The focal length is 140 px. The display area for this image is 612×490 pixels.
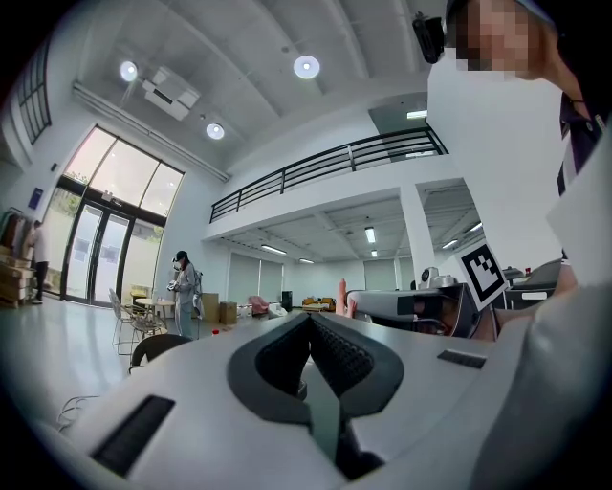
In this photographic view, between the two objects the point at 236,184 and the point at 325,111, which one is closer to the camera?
the point at 325,111

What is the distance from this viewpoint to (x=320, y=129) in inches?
116.26

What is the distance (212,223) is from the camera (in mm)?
3787

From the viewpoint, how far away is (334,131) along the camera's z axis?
276.7cm

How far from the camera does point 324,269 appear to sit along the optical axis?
683.0cm

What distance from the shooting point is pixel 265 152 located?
3.738 metres

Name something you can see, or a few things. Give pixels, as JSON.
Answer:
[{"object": "shrimp", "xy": [340, 299]}]

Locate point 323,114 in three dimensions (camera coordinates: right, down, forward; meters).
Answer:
(0.430, -3.380, 3.019)

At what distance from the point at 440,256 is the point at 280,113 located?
7.852m

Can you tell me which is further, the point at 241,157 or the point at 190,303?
the point at 241,157

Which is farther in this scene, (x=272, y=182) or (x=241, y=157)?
(x=241, y=157)

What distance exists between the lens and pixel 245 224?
2.967 metres

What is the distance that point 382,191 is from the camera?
5.895ft

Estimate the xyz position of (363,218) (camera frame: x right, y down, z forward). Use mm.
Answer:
(1257, -552, 3061)

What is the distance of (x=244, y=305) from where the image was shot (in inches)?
187.62

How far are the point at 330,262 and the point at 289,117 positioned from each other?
19.648 ft

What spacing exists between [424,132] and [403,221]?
1.983 metres

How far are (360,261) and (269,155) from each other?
553.4 centimetres
